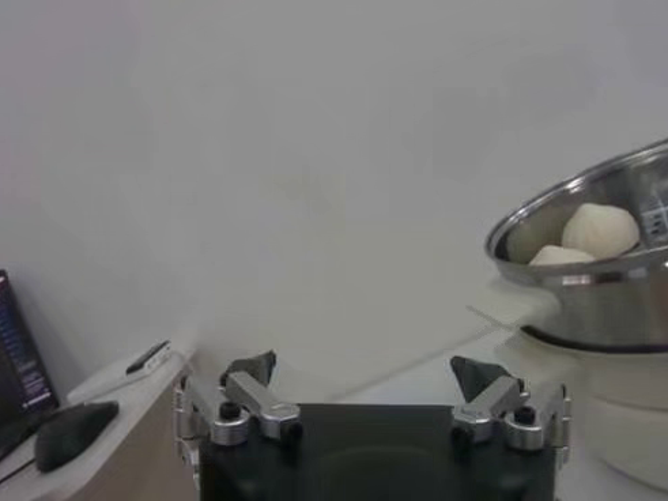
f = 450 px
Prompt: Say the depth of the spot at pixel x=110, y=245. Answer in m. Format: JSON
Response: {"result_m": 0.742}

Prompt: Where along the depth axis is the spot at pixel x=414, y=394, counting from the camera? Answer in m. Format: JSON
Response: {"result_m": 0.672}

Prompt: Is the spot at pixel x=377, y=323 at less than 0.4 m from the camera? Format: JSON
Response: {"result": false}

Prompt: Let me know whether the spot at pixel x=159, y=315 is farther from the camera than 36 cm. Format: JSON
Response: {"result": true}

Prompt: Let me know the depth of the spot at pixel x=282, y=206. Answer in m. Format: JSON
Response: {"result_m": 0.709}

